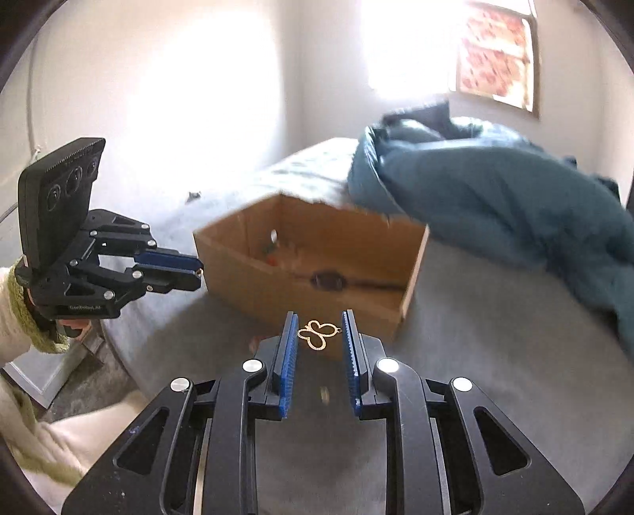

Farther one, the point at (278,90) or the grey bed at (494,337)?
the point at (278,90)
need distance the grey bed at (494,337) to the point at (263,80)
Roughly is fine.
2166 millimetres
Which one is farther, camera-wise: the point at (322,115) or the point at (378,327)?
the point at (322,115)
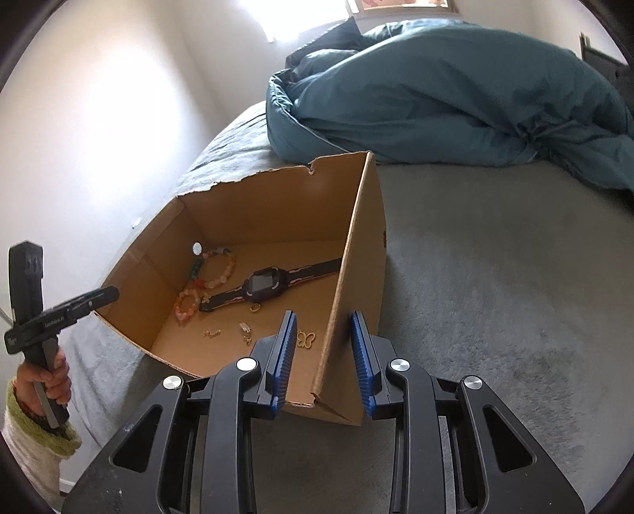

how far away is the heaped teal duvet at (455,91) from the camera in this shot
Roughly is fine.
298 millimetres
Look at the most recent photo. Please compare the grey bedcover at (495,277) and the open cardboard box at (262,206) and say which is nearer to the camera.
the grey bedcover
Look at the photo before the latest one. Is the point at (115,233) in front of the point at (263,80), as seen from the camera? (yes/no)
yes
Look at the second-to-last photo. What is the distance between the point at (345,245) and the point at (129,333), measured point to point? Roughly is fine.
415 millimetres
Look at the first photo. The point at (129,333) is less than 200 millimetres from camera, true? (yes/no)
no
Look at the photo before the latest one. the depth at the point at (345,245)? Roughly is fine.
464 millimetres
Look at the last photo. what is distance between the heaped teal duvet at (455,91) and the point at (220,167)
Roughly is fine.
639 millimetres
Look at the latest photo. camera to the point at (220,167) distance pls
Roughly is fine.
648 millimetres
